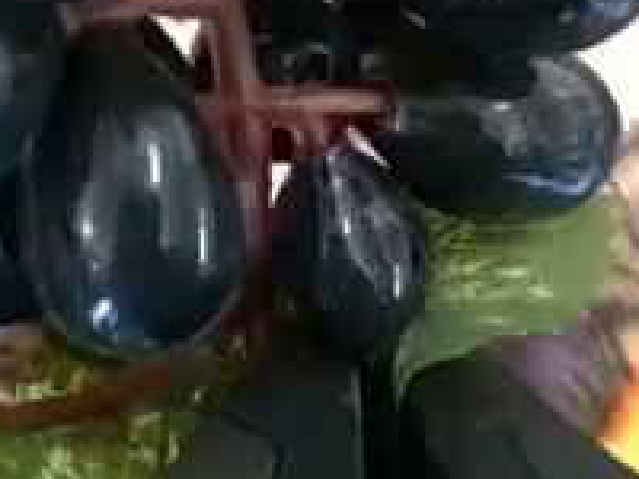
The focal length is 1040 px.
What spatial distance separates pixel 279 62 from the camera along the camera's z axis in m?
0.100

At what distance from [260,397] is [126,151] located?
24 millimetres

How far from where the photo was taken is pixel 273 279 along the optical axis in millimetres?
96

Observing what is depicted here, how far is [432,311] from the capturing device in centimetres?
9.7

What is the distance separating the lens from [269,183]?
0.097m

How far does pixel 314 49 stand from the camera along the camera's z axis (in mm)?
100

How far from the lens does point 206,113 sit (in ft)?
0.304

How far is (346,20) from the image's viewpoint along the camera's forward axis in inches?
4.01

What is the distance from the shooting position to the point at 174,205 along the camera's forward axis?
0.087 metres

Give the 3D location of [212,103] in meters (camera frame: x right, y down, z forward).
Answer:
(-0.010, -0.013, 0.094)

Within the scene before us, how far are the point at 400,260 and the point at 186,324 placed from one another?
0.020 m

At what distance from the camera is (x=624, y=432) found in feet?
1.376

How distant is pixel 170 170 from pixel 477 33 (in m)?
0.032

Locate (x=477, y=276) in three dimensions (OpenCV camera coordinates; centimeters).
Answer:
(1.5, 0.3, 10.2)

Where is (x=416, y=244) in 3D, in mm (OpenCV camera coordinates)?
(9, 0, 97)
